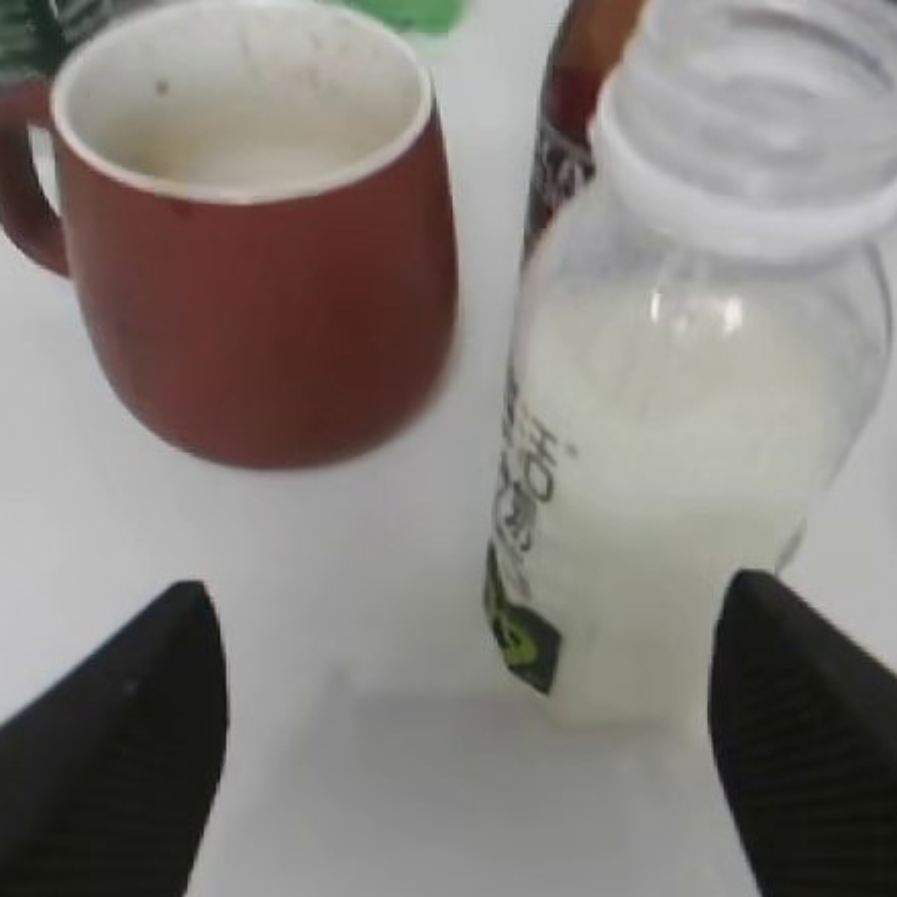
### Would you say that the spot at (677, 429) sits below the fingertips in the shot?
No

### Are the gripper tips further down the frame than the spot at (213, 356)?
Yes

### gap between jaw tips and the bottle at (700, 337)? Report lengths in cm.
Roughly 4.9 centimeters

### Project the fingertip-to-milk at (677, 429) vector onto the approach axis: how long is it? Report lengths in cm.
Roughly 2.3 centimeters

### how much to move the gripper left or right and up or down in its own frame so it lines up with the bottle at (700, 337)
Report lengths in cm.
Right by 2.9 centimeters; up by 3.4 centimeters

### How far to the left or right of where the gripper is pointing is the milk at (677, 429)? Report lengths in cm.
Right by 2.8 centimeters

